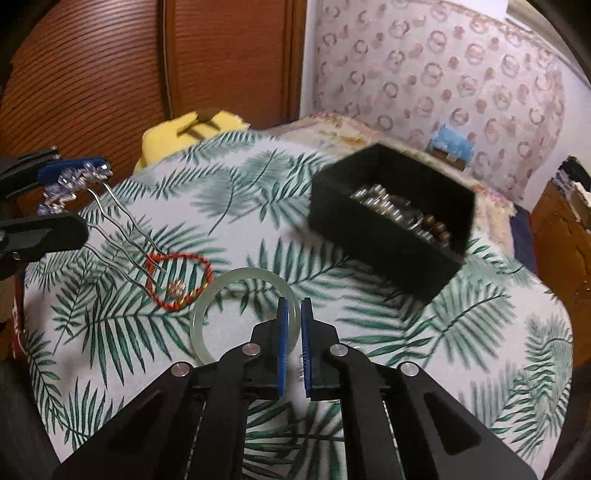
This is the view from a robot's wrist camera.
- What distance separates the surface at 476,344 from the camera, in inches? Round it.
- About 5 in
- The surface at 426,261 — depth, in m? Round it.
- About 0.14 m
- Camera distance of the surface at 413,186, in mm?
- About 224 mm
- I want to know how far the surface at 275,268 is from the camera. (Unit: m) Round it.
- About 0.18 m
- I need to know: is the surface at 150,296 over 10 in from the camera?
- No
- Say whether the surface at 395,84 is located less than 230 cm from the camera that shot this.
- Yes
